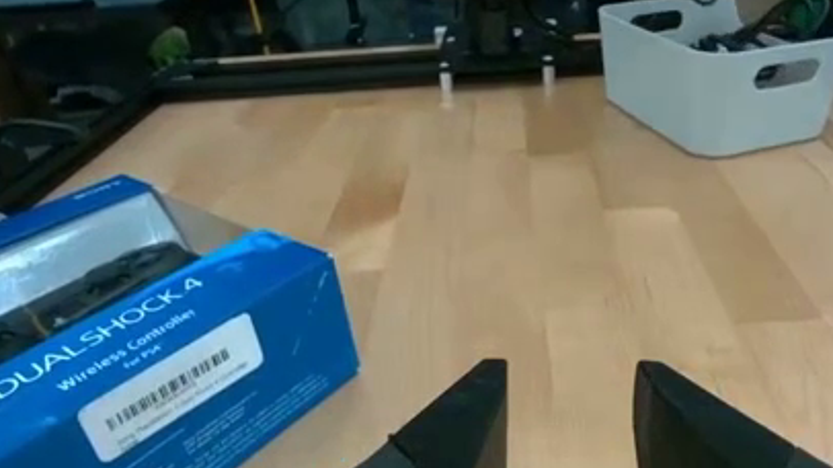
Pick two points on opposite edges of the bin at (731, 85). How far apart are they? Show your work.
Actual span ~ 19.8 cm
Edges: (601, 41), (829, 108)
Span in the image = sqrt((829 - 601)**2 + (108 - 41)**2) = 238 px
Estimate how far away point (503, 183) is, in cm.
49.7
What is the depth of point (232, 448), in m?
0.272
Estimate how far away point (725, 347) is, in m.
0.326
